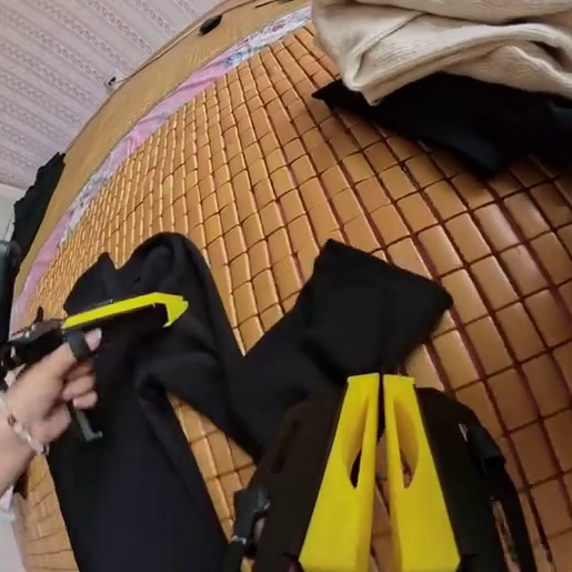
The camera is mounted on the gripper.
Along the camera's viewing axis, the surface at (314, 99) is 40.0 cm out.
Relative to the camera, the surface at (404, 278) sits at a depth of 23.2 cm.
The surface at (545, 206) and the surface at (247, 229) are 29.7 cm apart.
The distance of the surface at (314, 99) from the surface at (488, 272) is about 33.4 cm.
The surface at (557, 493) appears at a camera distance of 11.8 cm.
